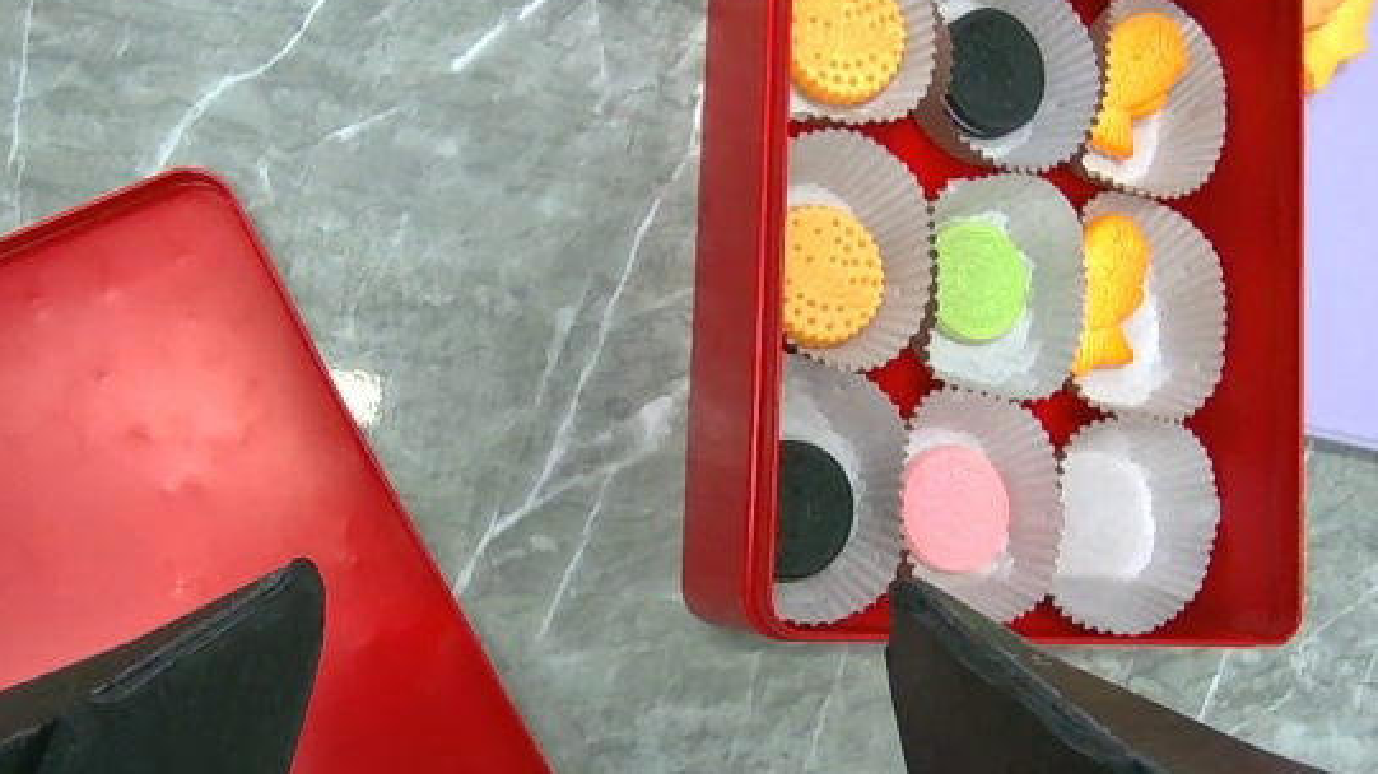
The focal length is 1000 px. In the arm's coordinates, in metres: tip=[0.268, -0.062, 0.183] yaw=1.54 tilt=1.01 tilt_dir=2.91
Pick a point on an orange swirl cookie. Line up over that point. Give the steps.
Orange swirl cookie: pixel (844, 11)
Where the gripper would land: (453, 584)
Gap right in the image ≈ 0.125 m
Gap up in the image ≈ 0.200 m
Image right, in the arm's axes = (cos(yaw), sin(yaw)) = (cos(1.54), sin(1.54)) = (0.031, 1.000)
Image up, in the arm's axes = (-sin(yaw), cos(yaw)) = (-1.000, 0.031)
Move = gap right * image right + gap up * image up = 0.125 * (0.031, 1.000) + 0.200 * (-1.000, 0.031) = (-0.196, 0.131) m
Target = tip + move = (0.268, -0.062) + (-0.196, 0.131) = (0.072, 0.069) m
Length of the move = sqrt((-0.196)^2 + 0.131^2) = 0.236 m
Lined up already (within 0.02 m)? 0.236 >= 0.02, so no
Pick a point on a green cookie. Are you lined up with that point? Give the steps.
Green cookie: pixel (981, 266)
Where the gripper would land: (453, 584)
Gap right in the image ≈ 0.183 m
Gap up in the image ≈ 0.117 m
Image right, in the arm's axes = (cos(yaw), sin(yaw)) = (cos(1.54), sin(1.54)) = (0.031, 1.000)
Image up, in the arm's axes = (-sin(yaw), cos(yaw)) = (-1.000, 0.031)
Move = gap right * image right + gap up * image up = 0.183 * (0.031, 1.000) + 0.117 * (-1.000, 0.031) = (-0.111, 0.187) m
Target = tip + move = (0.268, -0.062) + (-0.111, 0.187) = (0.157, 0.125) m
Length of the move = sqrt((-0.111)^2 + 0.187^2) = 0.217 m
Lined up (within 0.02 m)? 0.217 >= 0.02, so no
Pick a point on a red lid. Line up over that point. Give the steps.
Red lid: pixel (92, 426)
Where the gripper would land: (453, 584)
Gap right in the image ≈ -0.104 m
Gap up in the image ≈ 0.043 m
Image right, in the arm's axes = (cos(yaw), sin(yaw)) = (cos(1.54), sin(1.54)) = (0.031, 1.000)
Image up, in the arm's axes = (-sin(yaw), cos(yaw)) = (-1.000, 0.031)
Move = gap right * image right + gap up * image up = -0.104 * (0.031, 1.000) + 0.043 * (-1.000, 0.031) = (-0.046, -0.103) m
Target = tip + move = (0.268, -0.062) + (-0.046, -0.103) = (0.222, -0.165) m
Length of the move = sqrt((-0.046)^2 + (-0.103)^2) = 0.113 m
Lined up already (within 0.02 m)? 0.113 >= 0.02, so no
